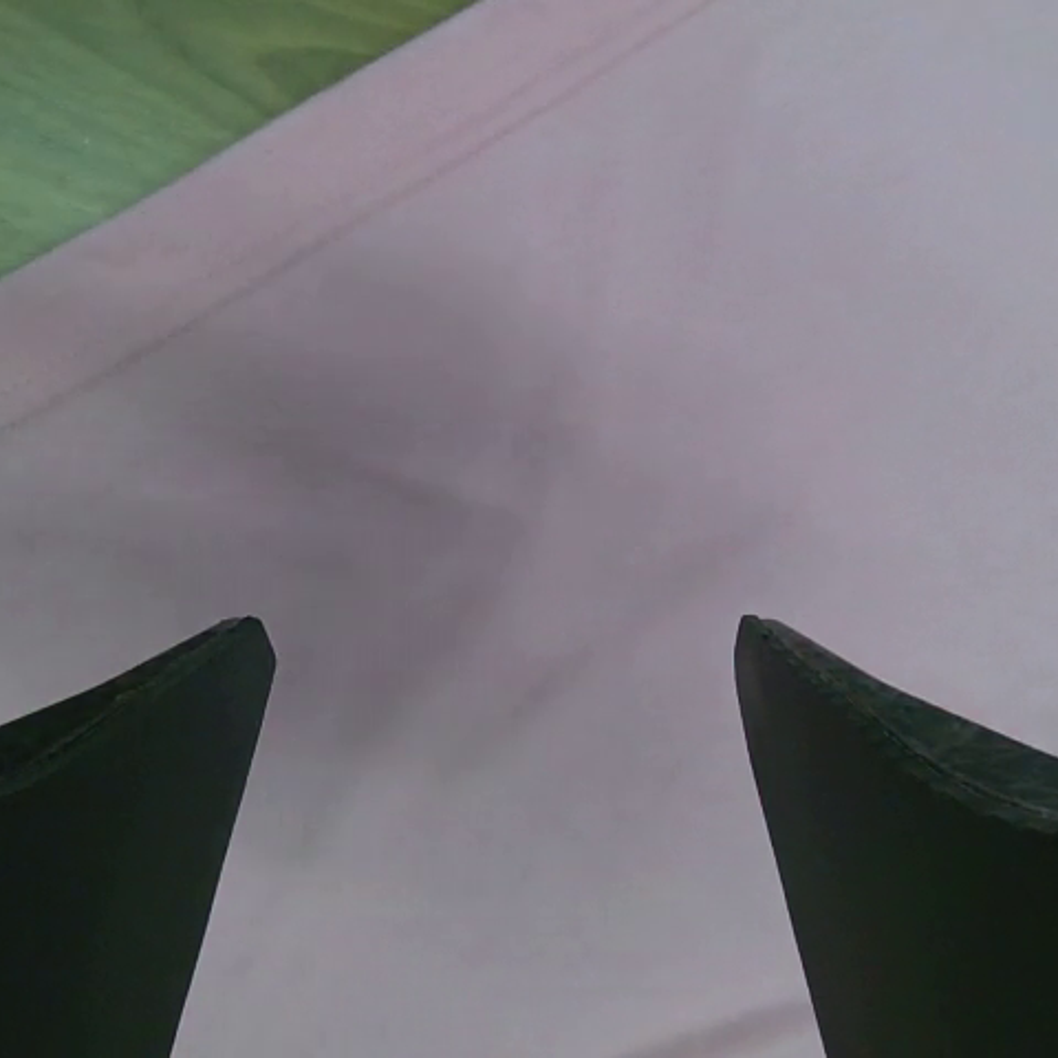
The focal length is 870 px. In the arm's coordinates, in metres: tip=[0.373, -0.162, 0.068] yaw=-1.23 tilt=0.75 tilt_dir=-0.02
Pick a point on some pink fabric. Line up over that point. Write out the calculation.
Pink fabric: pixel (624, 325)
Spot straight below the gripper: (441, 573)
Error right in the image ≈ 0.042 m
Error up in the image ≈ 0.054 m
Image right, in the arm's axes = (cos(yaw), sin(yaw)) = (cos(-1.23), sin(-1.23)) = (0.334, -0.942)
Image up, in the arm's axes = (-sin(yaw), cos(yaw)) = (0.942, 0.334)
Move = error right · image right + error up · image up = 0.042 · (0.334, -0.942) + 0.054 · (0.942, 0.334) = (0.065, -0.022) m
Target = tip + move = (0.373, -0.162) + (0.065, -0.022) = (0.438, -0.184) m
Length of the move = √(0.065² + (-0.022)²) = 0.069 m
Already lined up (within 0.02 m)? 0.069 ≥ 0.02, so no
